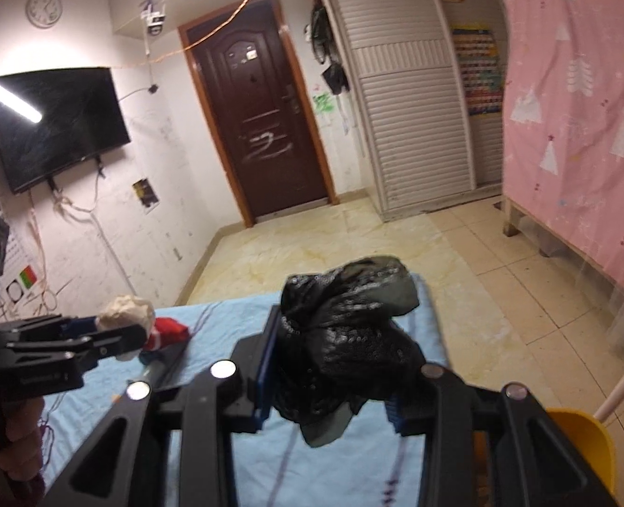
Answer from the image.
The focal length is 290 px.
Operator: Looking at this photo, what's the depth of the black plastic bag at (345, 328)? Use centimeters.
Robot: Approximately 8.5cm
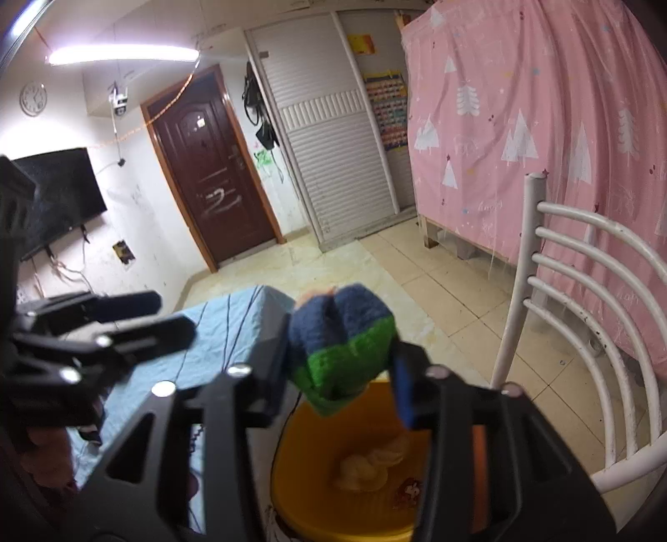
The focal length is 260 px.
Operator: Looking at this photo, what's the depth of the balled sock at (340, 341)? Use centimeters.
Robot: Approximately 8.9cm
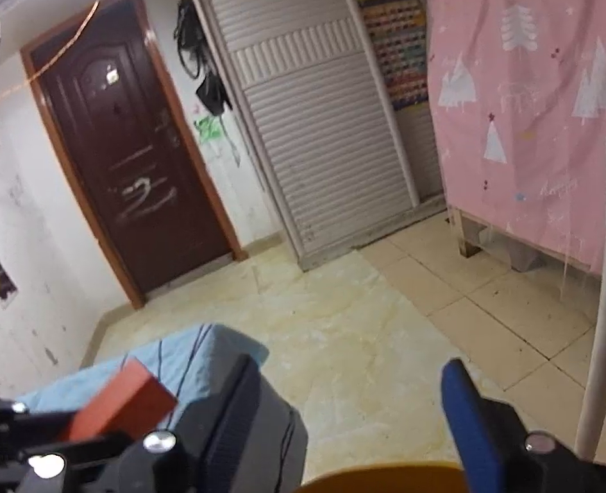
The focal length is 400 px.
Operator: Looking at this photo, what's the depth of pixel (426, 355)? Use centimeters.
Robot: Approximately 126.7cm
